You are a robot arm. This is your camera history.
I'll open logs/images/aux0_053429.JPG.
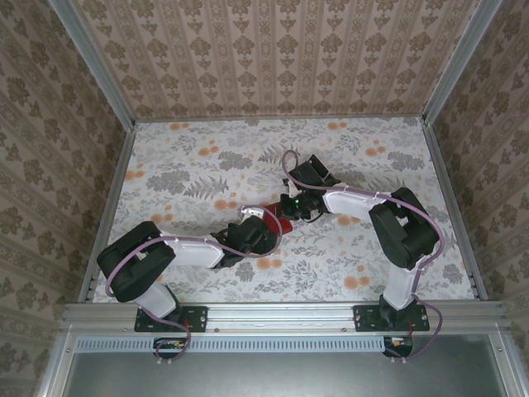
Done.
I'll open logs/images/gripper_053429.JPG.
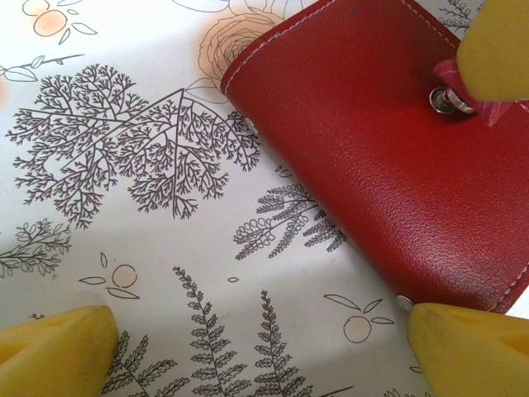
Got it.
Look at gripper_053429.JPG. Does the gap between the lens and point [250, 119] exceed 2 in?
yes

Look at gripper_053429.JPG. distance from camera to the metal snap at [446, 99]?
3.7 in

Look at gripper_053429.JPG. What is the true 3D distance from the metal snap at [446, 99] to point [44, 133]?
5.2 in

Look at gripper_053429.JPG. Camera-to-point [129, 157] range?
4.3 in

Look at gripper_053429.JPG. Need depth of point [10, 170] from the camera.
4.2 in

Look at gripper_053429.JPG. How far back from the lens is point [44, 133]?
4.4 in

